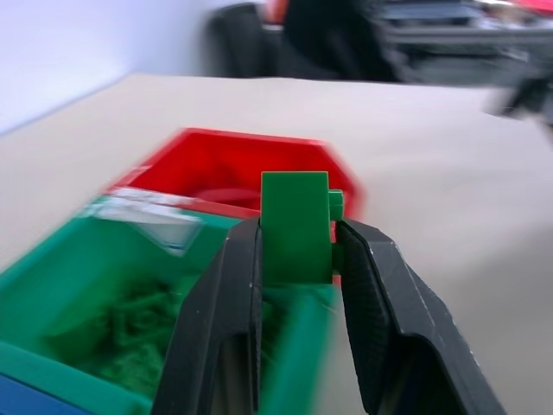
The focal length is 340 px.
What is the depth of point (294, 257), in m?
0.090
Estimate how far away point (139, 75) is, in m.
0.764
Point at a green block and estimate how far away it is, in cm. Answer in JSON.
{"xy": [295, 226], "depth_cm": 9.2}
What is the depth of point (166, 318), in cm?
22.2
